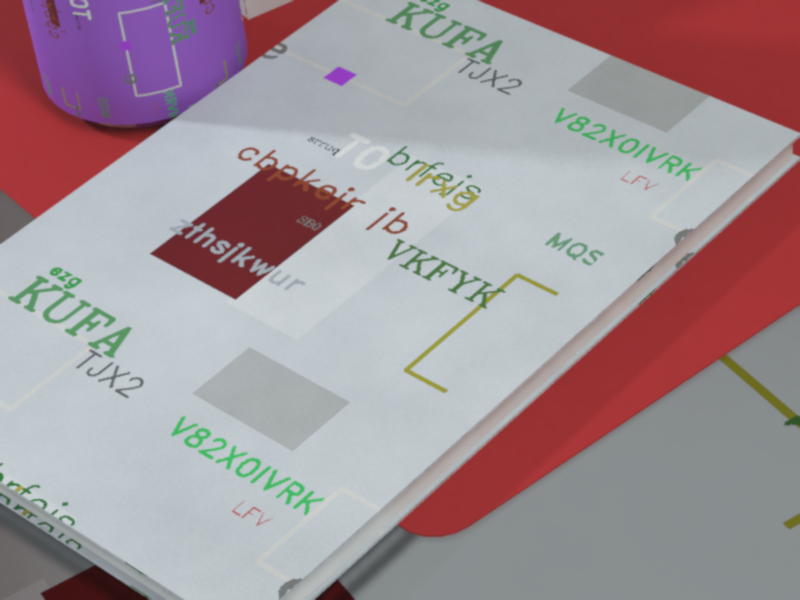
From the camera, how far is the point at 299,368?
66.0 cm

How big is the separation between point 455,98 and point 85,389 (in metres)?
0.16

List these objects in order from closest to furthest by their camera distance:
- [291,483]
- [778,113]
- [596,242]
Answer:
[291,483] < [596,242] < [778,113]

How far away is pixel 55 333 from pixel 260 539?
0.341ft

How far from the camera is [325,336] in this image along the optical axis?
0.67 metres

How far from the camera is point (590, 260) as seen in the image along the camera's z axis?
2.236ft

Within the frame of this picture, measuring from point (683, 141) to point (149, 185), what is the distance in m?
0.16

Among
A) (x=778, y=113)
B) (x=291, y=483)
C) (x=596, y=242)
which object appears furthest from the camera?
(x=778, y=113)

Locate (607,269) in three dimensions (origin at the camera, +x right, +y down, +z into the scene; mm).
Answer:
(58, -8, 678)

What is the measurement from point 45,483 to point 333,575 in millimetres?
82

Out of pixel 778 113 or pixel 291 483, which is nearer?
pixel 291 483

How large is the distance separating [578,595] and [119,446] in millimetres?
130

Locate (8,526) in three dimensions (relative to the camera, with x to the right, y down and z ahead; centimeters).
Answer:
(-10.3, 6.0, 64.1)

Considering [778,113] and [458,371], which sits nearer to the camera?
[458,371]

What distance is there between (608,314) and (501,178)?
63 mm

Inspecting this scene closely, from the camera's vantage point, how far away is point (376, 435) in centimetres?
63.8

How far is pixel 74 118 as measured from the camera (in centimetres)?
77.2

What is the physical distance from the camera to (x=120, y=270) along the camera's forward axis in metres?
0.70

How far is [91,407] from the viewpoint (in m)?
0.66

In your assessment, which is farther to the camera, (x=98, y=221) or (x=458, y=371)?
(x=98, y=221)

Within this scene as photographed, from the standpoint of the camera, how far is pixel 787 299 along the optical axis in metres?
0.68

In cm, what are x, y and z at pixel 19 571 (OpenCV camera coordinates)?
(-9.8, 7.0, 62.8)

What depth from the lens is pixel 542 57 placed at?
2.478 ft
